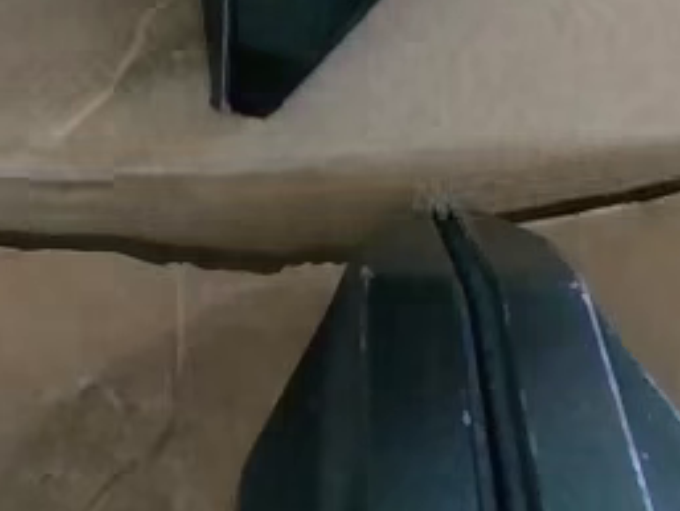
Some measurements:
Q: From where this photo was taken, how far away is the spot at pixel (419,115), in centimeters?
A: 10.6
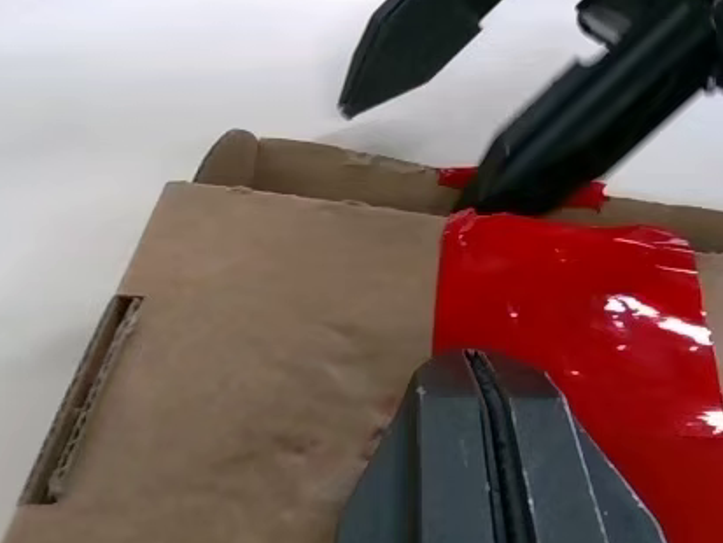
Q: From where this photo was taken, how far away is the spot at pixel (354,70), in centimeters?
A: 21.2
